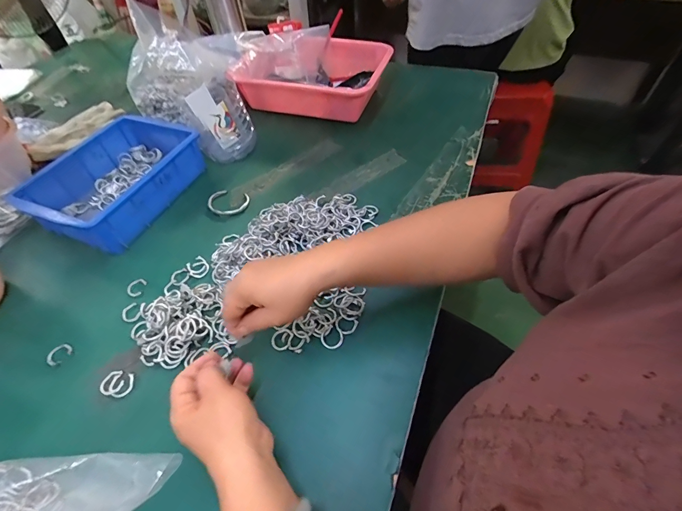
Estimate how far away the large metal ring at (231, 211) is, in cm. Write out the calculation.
Edges: (207, 199), (248, 205)
Real size ~ 6.7 cm
Size in pixels = sqrt((248 - 207)**2 + (205 - 199)**2) = 41 px
Focal length ~ 350 px
Depth = focal length * real size / size in pixels = 350 * 6.7 / 41 = 57.2 cm
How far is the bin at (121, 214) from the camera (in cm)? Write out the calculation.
Edges: (50, 231), (192, 130)
Real size ~ 28.6 cm
Size in pixels = sqrt((192 - 50)**2 + (231 - 130)**2) = 174 px
Depth = focal length * real size / size in pixels = 350 * 28.6 / 174 = 57.5 cm
